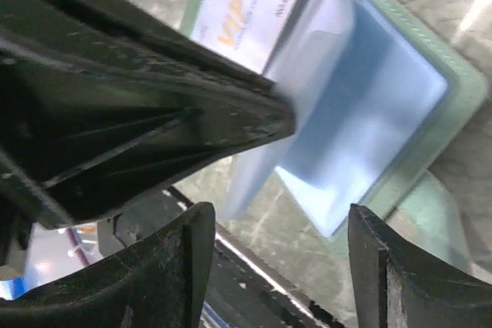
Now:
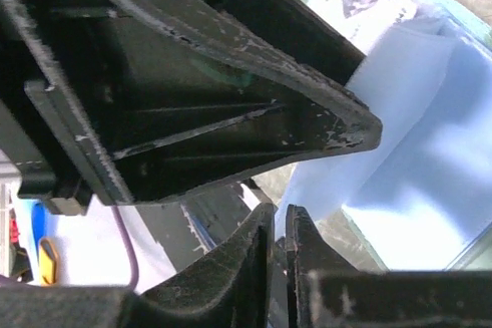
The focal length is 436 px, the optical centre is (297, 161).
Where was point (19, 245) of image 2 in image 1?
hidden
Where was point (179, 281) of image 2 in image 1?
on the gripper
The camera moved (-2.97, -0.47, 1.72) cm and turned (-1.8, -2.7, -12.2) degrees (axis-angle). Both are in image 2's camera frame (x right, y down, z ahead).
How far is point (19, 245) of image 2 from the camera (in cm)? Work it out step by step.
Same point in image 1: hidden, so can't triangulate
Depth ≈ 117.3 cm
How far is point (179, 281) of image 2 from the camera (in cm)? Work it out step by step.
Same point in image 1: it moves with the camera, so can't triangulate
Depth ≈ 8.2 cm
